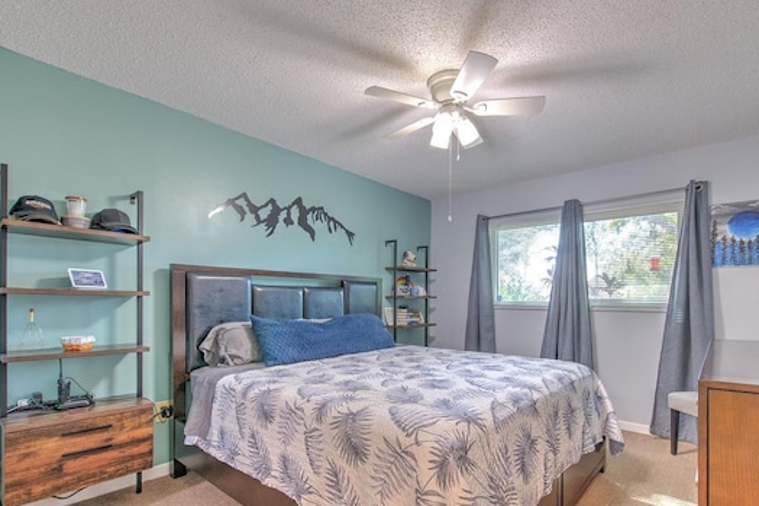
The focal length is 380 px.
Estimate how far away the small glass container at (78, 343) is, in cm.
211.1
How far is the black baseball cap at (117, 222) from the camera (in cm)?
224.2
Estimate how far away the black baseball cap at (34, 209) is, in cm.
195.6
